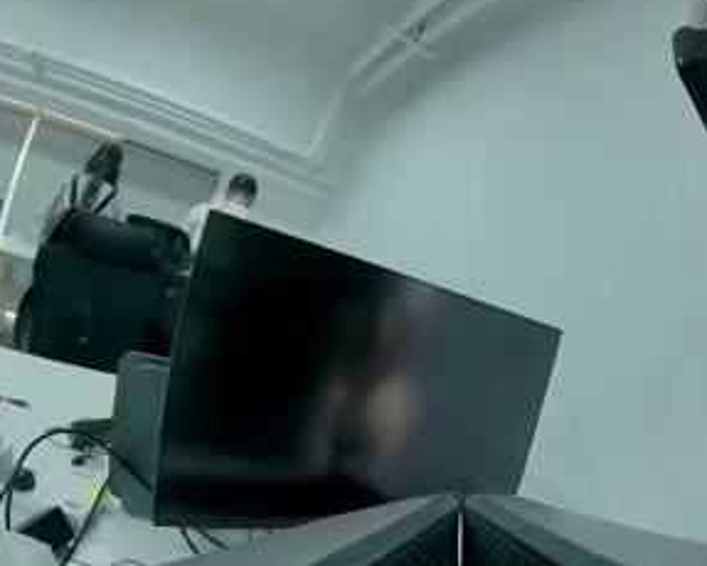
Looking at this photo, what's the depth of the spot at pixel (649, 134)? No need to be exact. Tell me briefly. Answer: Somewhere near 0.9 metres.
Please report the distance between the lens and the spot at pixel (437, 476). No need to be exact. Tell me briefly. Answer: About 0.5 metres from the camera.
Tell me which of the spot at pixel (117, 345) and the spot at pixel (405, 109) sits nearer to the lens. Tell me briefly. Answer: Closer: the spot at pixel (117, 345)
